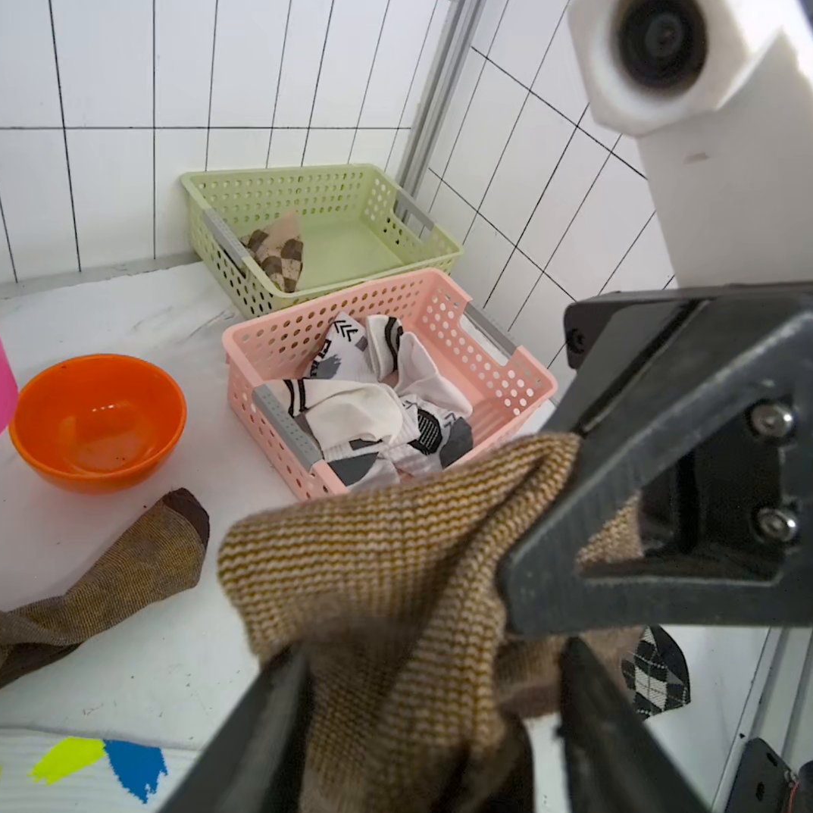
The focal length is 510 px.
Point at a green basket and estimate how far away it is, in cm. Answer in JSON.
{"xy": [367, 231], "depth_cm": 77.5}
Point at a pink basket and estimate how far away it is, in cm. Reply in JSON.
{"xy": [271, 348], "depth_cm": 49.3}
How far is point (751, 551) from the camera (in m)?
0.100
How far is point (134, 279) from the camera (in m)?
0.543
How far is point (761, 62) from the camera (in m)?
0.094
